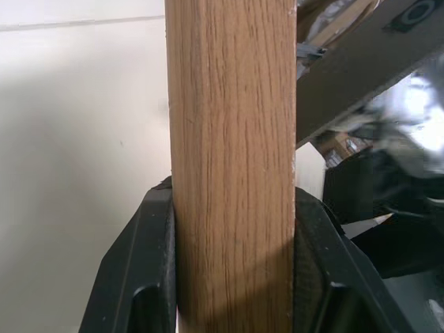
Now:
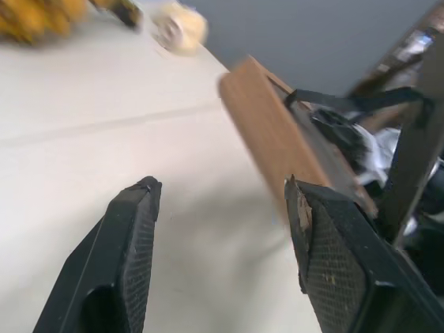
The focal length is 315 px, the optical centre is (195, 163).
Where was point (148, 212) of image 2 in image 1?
on the gripper
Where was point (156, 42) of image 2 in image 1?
out of view
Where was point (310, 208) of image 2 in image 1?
on the gripper
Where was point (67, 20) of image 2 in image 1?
out of view
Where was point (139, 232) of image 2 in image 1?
on the gripper
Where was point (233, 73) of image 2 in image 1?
out of view
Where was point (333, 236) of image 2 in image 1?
on the gripper
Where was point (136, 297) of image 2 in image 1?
on the gripper
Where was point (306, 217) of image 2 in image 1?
on the gripper
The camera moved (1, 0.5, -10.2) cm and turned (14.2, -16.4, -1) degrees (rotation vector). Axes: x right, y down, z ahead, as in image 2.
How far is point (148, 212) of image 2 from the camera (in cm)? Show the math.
Same point in image 1: it moves with the camera, so can't triangulate
Estimated depth ≈ 8.6 cm
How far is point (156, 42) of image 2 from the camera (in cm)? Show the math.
Same point in image 1: out of view, so can't triangulate
Estimated depth ≈ 67.2 cm
